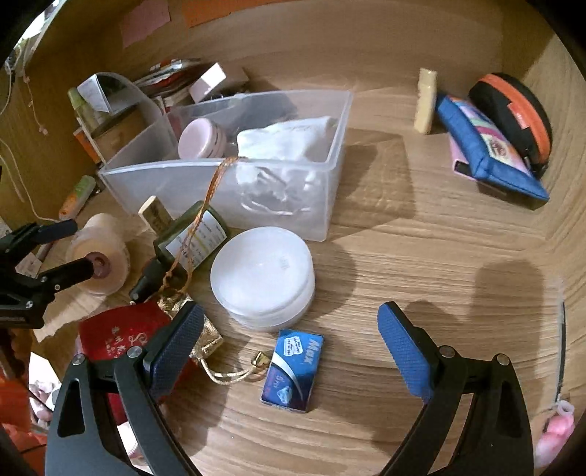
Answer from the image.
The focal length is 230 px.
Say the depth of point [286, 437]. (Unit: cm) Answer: 9.4
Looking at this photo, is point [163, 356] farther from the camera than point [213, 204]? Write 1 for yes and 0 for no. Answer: 0
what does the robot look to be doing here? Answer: Picking up or sorting small items
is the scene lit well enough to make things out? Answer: Yes, it's well lit, with soft shadows on the tabletop.
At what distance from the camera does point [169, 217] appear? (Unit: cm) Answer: 20.7
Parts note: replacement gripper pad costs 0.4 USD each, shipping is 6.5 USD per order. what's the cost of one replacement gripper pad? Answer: Each replacement gripper pad costs 0.4 USD.
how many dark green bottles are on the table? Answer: Just one
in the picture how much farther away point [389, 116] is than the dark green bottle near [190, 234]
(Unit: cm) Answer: 16.9
